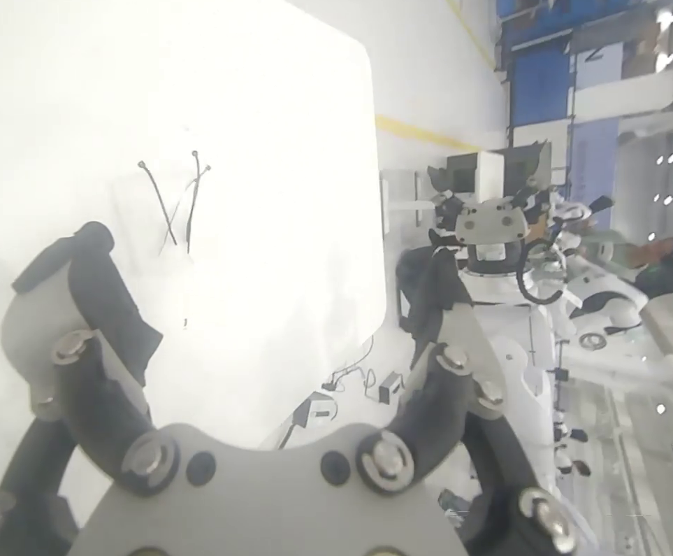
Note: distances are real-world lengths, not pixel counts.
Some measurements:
Euclidean distance the point at (422, 122) to the point at (385, 98): 774 mm.
deeper of the point at (422, 122) and the point at (102, 318): The point at (422, 122).
the point at (6, 2) depth estimate: 160 mm.
distance the point at (73, 377) to the point at (102, 318): 20 mm.
